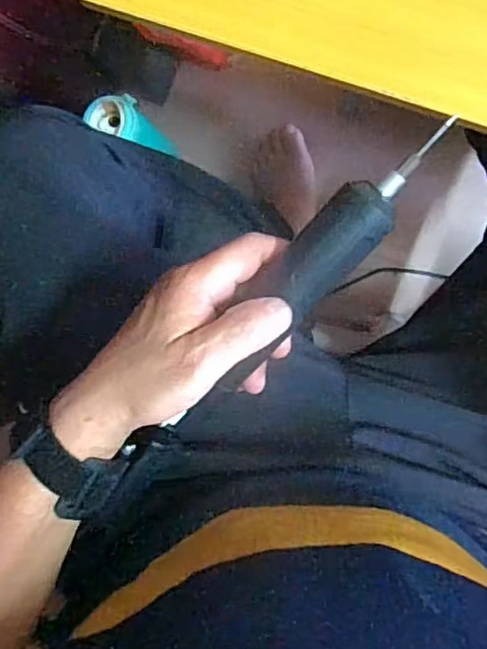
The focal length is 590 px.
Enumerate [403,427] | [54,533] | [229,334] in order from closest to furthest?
[229,334], [54,533], [403,427]

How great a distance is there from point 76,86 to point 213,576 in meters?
0.61

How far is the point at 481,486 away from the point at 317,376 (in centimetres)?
14.5

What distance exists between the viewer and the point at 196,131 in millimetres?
841

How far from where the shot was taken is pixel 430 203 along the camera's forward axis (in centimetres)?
80.6

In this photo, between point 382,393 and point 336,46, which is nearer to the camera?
point 336,46

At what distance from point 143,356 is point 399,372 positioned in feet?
0.79

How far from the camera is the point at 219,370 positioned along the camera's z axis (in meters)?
0.31

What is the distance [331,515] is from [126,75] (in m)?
0.63

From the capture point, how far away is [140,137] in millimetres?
677

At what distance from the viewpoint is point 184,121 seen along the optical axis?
0.83 metres

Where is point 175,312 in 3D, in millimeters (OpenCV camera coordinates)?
(-35, -7, 314)

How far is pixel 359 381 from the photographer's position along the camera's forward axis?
0.46 metres

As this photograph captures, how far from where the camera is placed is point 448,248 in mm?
816

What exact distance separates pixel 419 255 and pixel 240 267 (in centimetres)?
55.1

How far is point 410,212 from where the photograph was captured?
81.3cm

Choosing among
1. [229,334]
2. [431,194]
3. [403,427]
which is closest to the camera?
[229,334]

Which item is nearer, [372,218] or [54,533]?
[372,218]

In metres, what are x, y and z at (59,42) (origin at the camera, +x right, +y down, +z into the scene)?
(-0.216, -0.333, 0.680)

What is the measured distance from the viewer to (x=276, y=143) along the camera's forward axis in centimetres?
80.1

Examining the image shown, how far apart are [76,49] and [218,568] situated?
0.61 metres

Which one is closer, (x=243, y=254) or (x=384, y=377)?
(x=243, y=254)

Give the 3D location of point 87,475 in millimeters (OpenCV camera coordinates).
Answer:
(-83, 80, 331)
